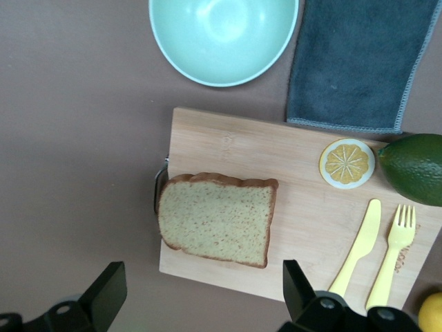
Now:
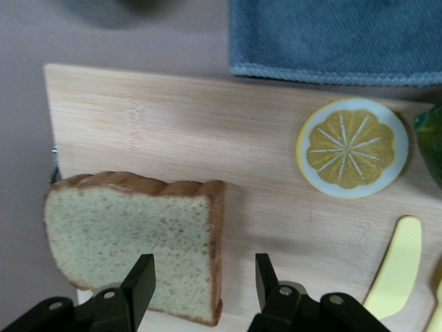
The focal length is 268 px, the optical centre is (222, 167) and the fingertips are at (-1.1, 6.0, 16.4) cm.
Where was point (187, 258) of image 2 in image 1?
[253, 224]
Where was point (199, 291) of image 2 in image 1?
[257, 245]
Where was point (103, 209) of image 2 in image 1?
[204, 195]
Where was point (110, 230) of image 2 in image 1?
[206, 208]
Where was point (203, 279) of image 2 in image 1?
[261, 236]
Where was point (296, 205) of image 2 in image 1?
[317, 193]
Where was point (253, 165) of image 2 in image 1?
[295, 171]
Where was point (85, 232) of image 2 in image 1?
[187, 210]
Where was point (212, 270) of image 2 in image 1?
[268, 231]
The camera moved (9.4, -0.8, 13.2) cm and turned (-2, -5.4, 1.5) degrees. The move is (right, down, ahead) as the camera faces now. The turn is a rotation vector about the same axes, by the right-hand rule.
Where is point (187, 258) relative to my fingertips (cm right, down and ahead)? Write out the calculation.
Match in image 1: (253, 224)
Lens distortion: small
With the camera's turn undone = (253, 224) rotated by (2, 5.4, -1.5) degrees = (280, 214)
Shift in x = 280 - 187 = 93 px
Pixels from centre = 280 - 222 = 58 px
Depth = (focal length * move right - pixels from centre * move ahead) / shift = (268 * 9.4 - 58 * 13.2) / 93 = (2519.2 - 765.6) / 93 = 1753.6 / 93 = 18.9 cm
Right of the camera = (x - centre x) * depth / focal length = (187 - 222) * 18.9 / 268 = -2.5 cm
Down from the camera = (y - centre y) * depth / focal length = (258 - 167) * 18.9 / 268 = 6.4 cm
From the fingertips = (right, down, depth) - fingertips = (-2.5, 6.4, 18.9) - (-1.1, 6.0, 16.4) = (-1.4, 0.4, 2.5) cm
Between the fingers? no
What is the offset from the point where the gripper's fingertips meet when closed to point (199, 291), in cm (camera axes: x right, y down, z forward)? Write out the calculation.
Match in image 1: (257, 245)
Lens distortion: small
With the camera's turn undone = (257, 245) rotated by (2, 5.4, -1.5) degrees = (285, 235)
Shift in x = 285 - 199 = 86 px
Pixels from centre = 285 - 222 = 63 px
Depth = (focal length * move right - pixels from centre * move ahead) / shift = (268 * 9.4 - 63 * 13.2) / 86 = (2519.2 - 831.6) / 86 = 1687.6 / 86 = 19.6 cm
Right of the camera = (x - centre x) * depth / focal length = (199 - 222) * 19.6 / 268 = -1.7 cm
Down from the camera = (y - centre y) * depth / focal length = (291 - 167) * 19.6 / 268 = 9.1 cm
From the fingertips = (right, down, depth) - fingertips = (-1.7, 9.1, 19.6) - (-1.1, 6.0, 16.4) = (-0.6, 3.1, 3.2) cm
Between the fingers? no
